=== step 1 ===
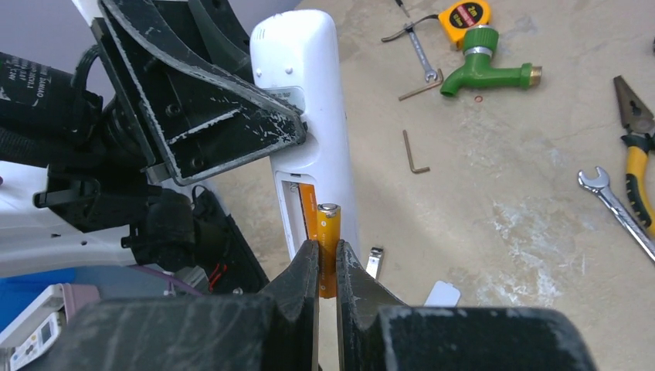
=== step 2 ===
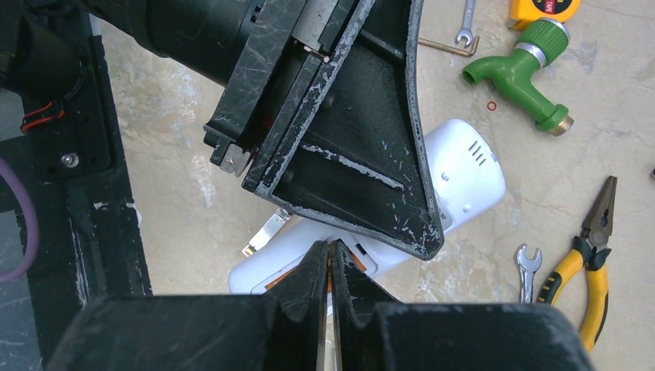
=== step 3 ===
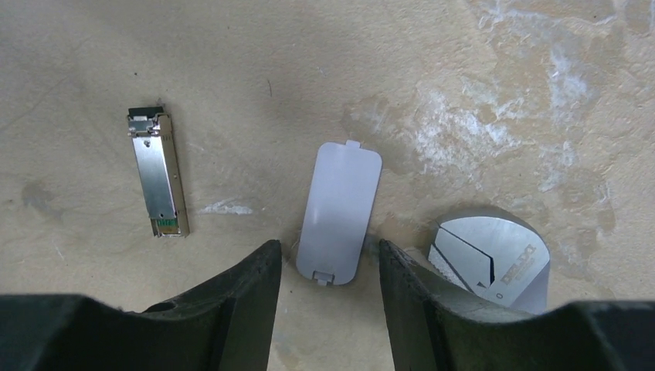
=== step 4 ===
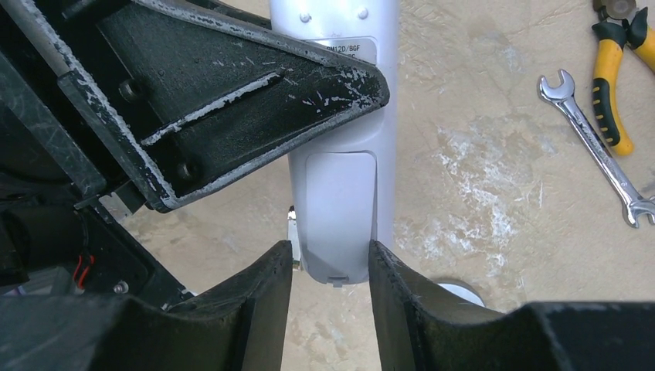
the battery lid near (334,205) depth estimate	5.4 inches
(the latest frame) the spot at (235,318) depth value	2.5 inches
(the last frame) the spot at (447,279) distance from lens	11.1 inches
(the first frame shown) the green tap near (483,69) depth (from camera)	15.2 inches
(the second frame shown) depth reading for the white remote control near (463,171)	5.4 inches
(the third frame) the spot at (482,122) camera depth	5.4 inches
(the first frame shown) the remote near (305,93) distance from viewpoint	5.6 inches
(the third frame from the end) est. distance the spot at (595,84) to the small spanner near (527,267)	7.4 inches
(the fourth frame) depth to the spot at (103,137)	3.9 inches
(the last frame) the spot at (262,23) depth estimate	5.0 inches
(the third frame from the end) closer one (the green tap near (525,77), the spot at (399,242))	the spot at (399,242)
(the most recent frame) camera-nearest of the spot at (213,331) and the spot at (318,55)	the spot at (213,331)
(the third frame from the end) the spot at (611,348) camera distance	12.2 inches
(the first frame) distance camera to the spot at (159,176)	7.1 inches
